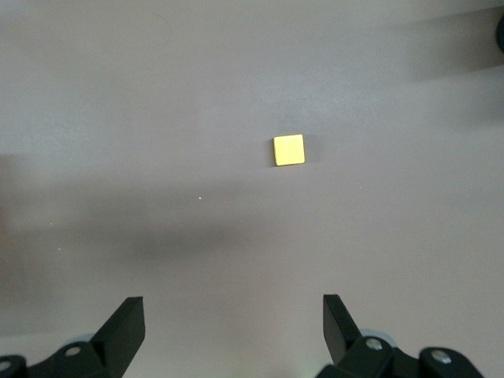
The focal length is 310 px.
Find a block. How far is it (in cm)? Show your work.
Pixel: (288, 150)
Edge pixels: (273, 152), (304, 148)
Span in the image = √((304 − 273)² + (152 − 148)²) = 31 px
Physical span ≈ 5.4 cm
Distance = focal length × physical span / span in the image = 310 × 5.4 / 31 = 54.0 cm
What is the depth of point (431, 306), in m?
0.613
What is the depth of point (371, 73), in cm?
54.4
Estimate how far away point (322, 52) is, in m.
0.542
